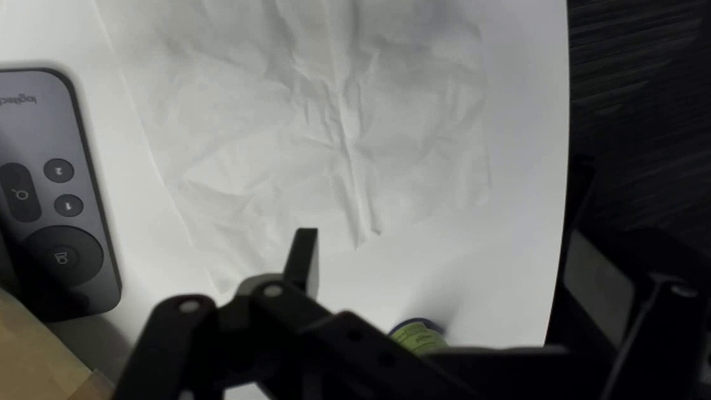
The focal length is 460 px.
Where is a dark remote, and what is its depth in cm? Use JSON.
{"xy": [20, 134], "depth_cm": 22.1}
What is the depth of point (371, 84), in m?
0.279
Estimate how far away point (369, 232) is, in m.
0.321
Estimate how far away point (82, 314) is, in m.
0.266
